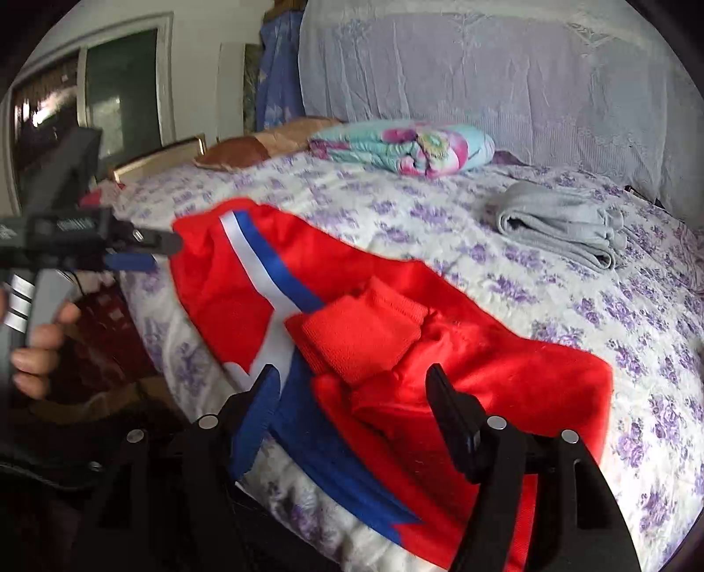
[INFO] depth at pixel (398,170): 56 cm
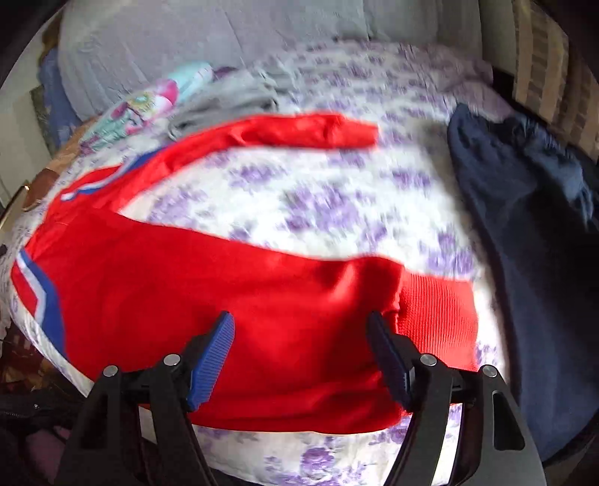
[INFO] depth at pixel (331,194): 20 cm
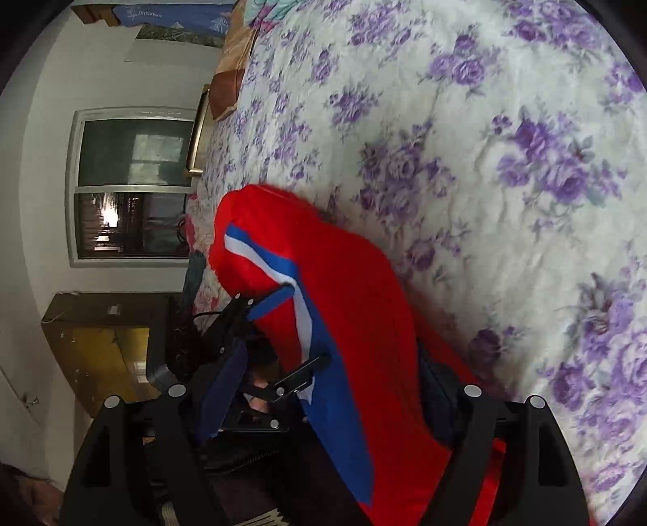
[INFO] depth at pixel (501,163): 8 cm
